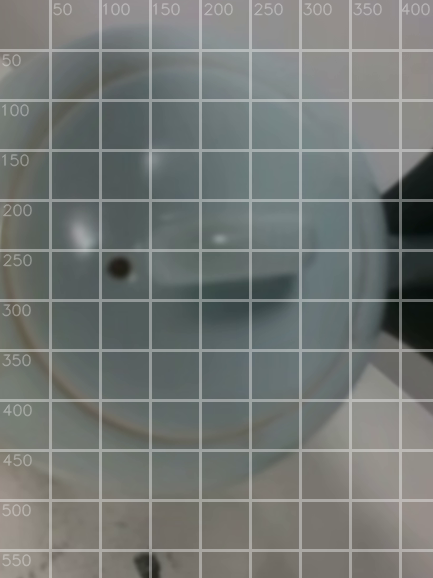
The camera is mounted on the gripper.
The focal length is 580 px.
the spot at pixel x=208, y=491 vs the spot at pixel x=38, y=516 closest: The spot at pixel x=38, y=516
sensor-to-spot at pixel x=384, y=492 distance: 26 centimeters
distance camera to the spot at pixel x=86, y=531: 17 centimeters
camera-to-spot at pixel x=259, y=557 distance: 20 centimeters
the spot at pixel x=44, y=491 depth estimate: 17 centimeters
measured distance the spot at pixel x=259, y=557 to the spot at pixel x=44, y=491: 8 centimeters
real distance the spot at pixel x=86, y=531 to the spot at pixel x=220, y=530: 5 centimeters
